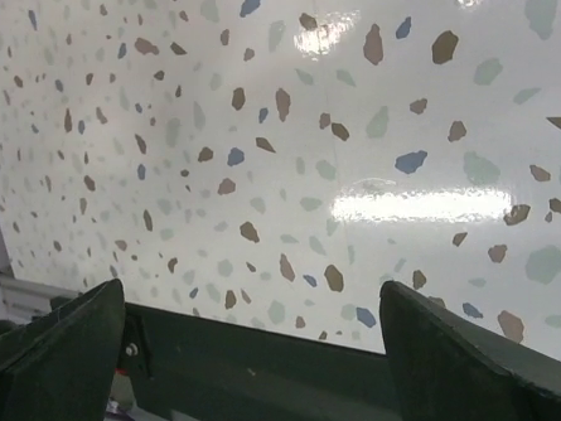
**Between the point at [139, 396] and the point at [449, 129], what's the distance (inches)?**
17.5 inches

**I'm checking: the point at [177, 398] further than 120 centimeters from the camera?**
no

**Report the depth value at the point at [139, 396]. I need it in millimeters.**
536 millimeters

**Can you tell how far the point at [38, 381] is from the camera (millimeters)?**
86 millimeters

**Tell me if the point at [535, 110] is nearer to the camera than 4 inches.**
no

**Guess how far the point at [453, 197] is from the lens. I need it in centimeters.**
26.8 centimeters

